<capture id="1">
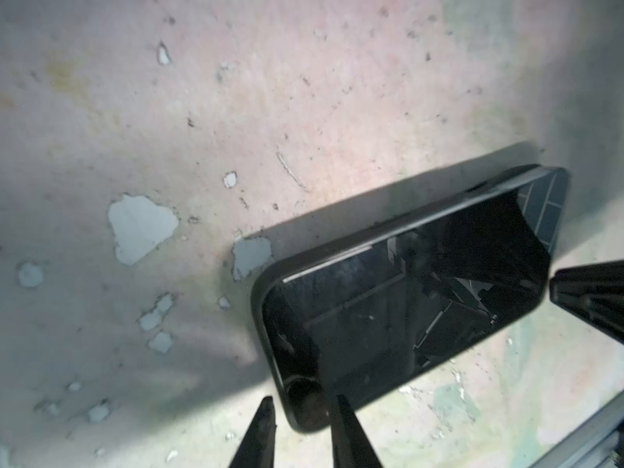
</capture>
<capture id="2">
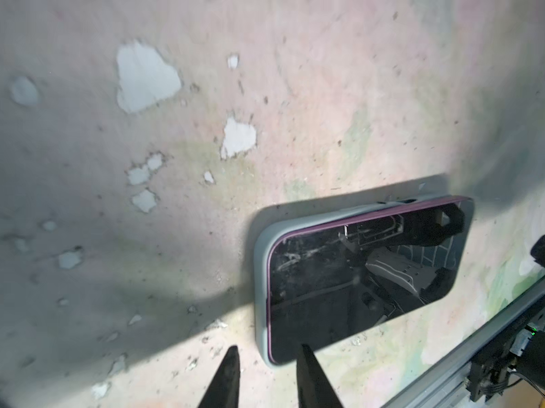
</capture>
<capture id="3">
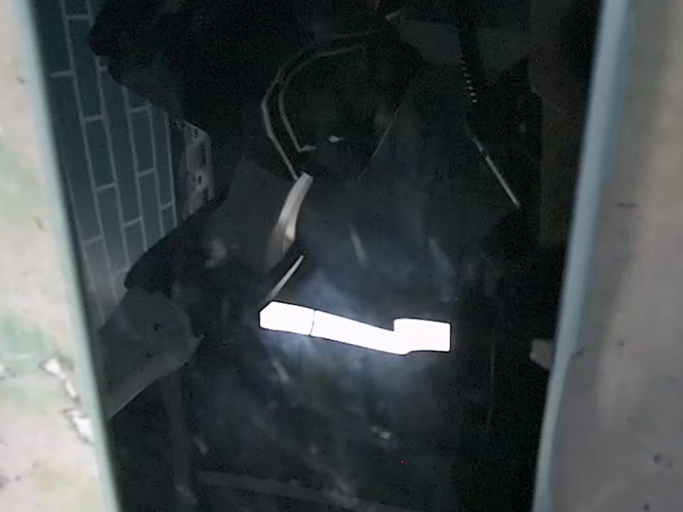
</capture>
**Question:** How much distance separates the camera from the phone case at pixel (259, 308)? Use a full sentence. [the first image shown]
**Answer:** Judging by eye, the phone case at pixel (259, 308) is 3.5 in from the camera.

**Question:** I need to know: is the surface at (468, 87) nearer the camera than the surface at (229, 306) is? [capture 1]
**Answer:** nope

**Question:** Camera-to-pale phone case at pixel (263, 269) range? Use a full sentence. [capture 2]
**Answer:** The camera sees the pale phone case at pixel (263, 269) at a depth of 3.8 in.

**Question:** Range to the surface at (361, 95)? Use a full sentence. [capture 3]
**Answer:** The surface at (361, 95) appears at a camera distance of 3.3 in.

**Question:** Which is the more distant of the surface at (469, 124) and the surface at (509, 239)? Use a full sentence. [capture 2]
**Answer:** Between the surface at (469, 124) and the surface at (509, 239), the greater distance from the camera belongs to the surface at (509, 239).

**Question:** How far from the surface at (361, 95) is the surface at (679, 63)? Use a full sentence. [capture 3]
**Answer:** Between the surface at (679, 63) and the surface at (361, 95), the distance is 1.6 in.

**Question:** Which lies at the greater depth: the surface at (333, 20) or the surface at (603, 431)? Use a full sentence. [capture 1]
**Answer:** Ranking the surface at (333, 20) and the surface at (603, 431) by depth, the farther comes out as the surface at (603, 431).

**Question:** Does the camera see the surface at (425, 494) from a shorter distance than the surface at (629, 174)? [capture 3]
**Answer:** nope

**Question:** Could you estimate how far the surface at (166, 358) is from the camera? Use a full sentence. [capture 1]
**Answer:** Judging by eye, the surface at (166, 358) is 3.4 in from the camera.

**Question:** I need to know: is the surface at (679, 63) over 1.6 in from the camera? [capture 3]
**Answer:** yep

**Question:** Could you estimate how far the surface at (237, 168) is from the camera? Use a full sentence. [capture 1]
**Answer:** The scene depth at the surface at (237, 168) is 3.4 in.

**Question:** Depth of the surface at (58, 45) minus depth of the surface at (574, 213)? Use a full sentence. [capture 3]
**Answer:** Subtracting the depth of the surface at (574, 213) from that of the surface at (58, 45) gives 1.0 in.

